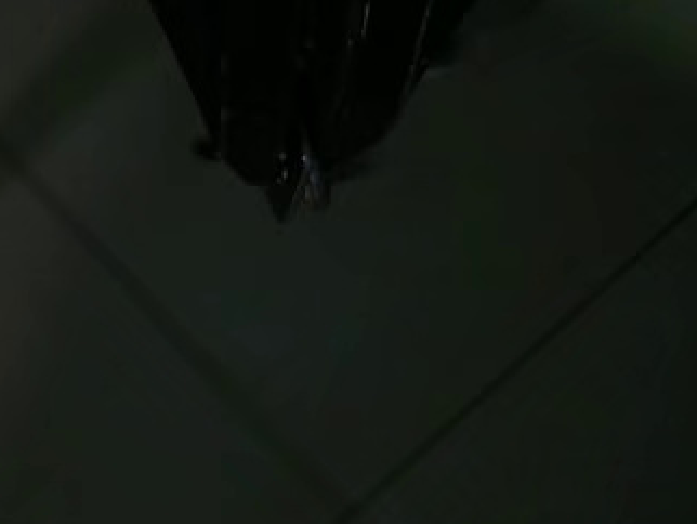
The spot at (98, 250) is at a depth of 0.733 m.
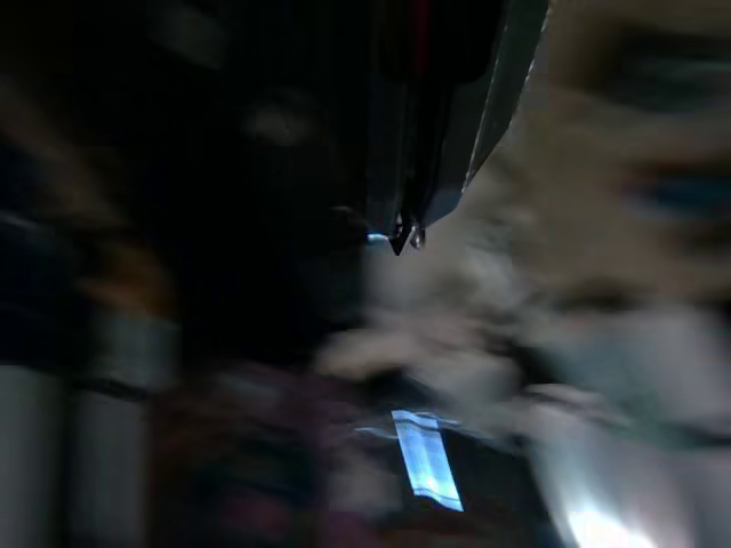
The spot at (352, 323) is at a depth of 0.906 m.
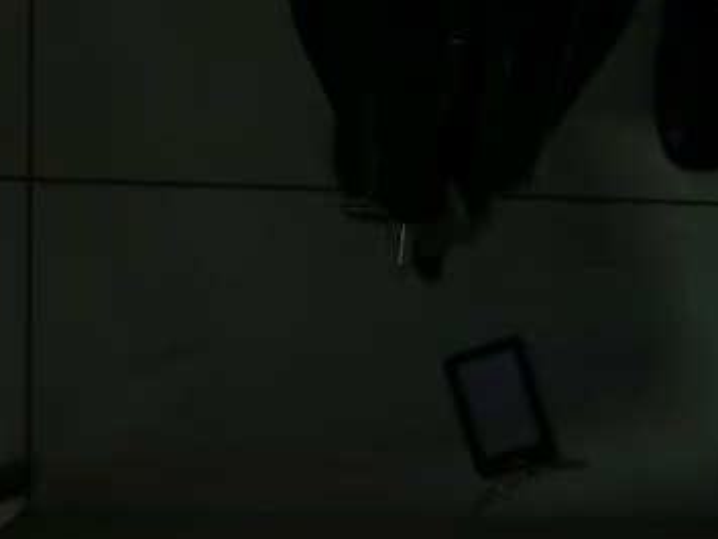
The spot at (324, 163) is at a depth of 0.672 m.
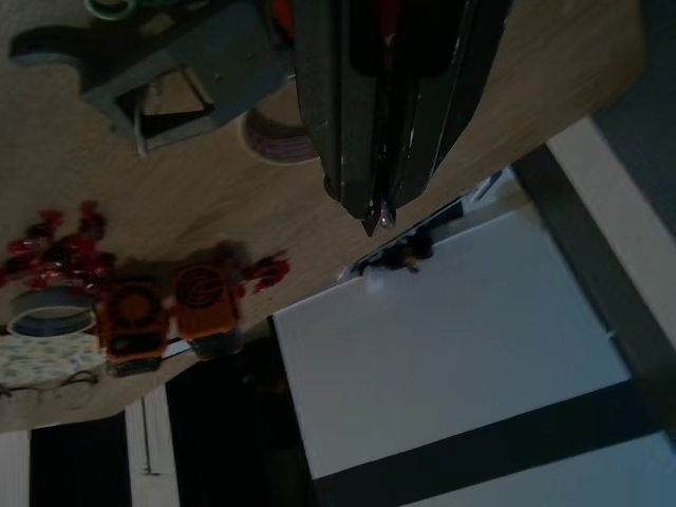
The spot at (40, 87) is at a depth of 0.220 m.
